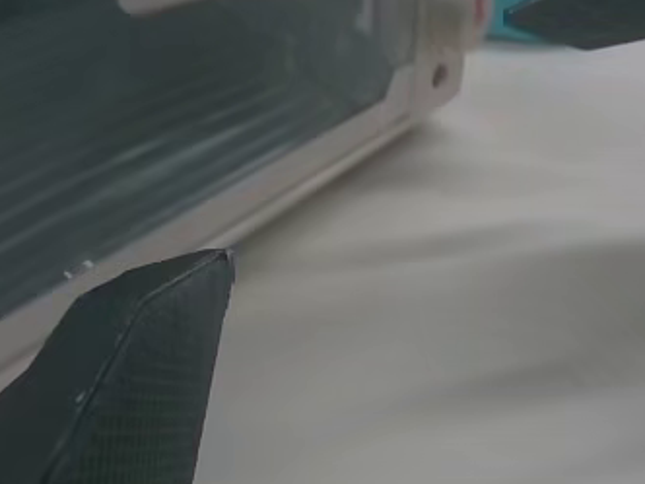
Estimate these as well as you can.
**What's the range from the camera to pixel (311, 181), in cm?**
33.8 centimeters.

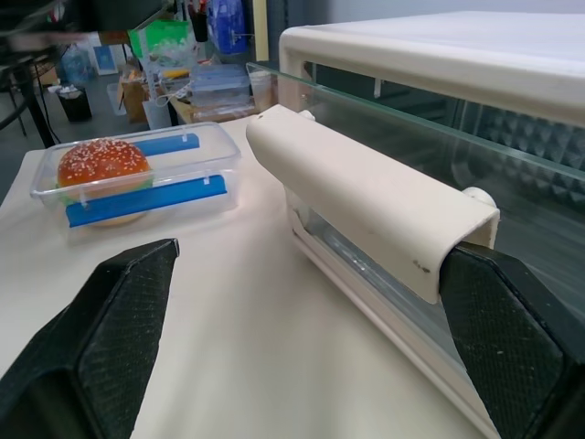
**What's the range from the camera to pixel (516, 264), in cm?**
7.3 centimeters.

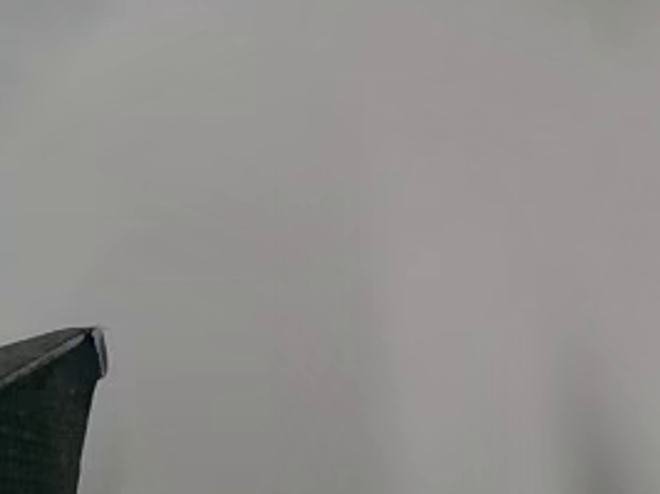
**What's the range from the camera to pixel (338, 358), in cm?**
16.1 centimeters.

